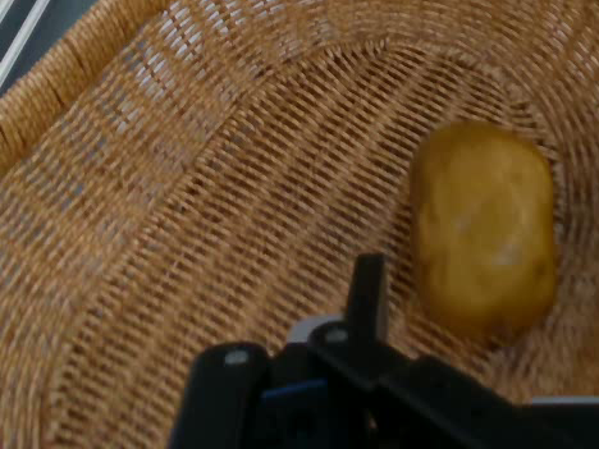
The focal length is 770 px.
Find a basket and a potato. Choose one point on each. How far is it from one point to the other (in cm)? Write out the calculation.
Basket: at (193, 168), depth ≈ 37.1 cm
Potato: at (485, 228), depth ≈ 28.9 cm
Difference across the image ≈ 13.3 cm
Depth difference = 37.1 - 28.9 = 8.2 cm
Total distance = √(difference across the image² + depth difference²) = √(13.3² + 8.2²) = 15.6 cm
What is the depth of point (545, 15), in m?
0.377
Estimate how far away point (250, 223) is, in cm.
35.6
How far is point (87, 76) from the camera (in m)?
0.338
